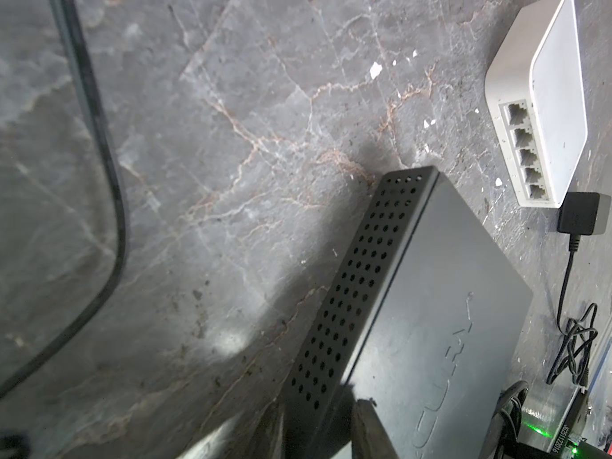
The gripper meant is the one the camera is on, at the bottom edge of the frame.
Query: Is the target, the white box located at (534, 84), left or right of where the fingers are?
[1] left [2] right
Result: [2] right
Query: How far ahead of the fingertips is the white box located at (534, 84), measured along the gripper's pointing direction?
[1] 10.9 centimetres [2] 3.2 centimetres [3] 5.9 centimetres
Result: [1] 10.9 centimetres
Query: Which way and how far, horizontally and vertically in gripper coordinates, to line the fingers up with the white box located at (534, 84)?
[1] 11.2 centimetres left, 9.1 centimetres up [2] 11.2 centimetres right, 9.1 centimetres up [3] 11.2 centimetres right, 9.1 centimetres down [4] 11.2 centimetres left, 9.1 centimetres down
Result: [2] 11.2 centimetres right, 9.1 centimetres up
